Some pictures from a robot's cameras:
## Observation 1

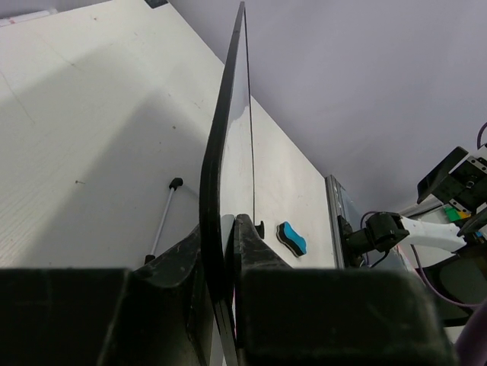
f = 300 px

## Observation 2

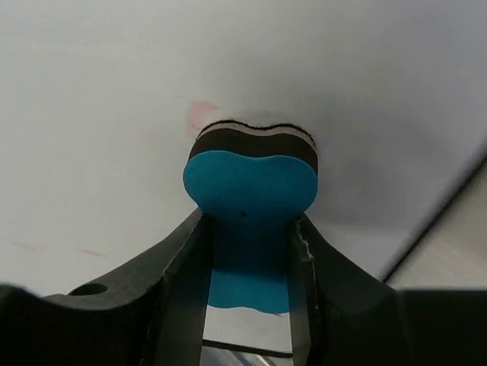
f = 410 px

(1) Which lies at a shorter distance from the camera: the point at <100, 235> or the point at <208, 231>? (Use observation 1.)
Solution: point at <208, 231>
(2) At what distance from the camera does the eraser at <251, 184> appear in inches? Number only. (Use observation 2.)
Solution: 4.8
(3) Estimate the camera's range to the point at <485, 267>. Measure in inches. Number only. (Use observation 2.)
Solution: 6.0
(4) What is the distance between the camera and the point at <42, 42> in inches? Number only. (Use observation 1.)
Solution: 14.2
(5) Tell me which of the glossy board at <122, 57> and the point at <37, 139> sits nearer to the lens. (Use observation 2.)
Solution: glossy board at <122, 57>
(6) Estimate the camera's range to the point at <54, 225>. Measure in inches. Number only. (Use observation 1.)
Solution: 10.6
